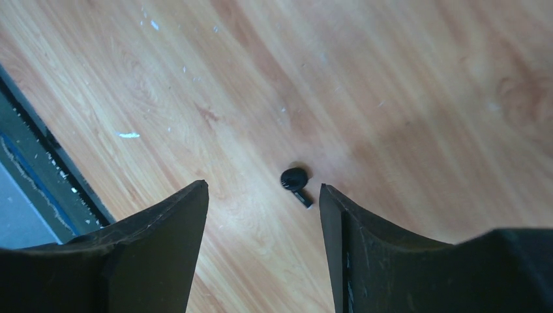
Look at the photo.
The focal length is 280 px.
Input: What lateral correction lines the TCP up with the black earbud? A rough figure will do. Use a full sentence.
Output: For the fingers to line up with the black earbud, the hand should shift 2cm to the right.
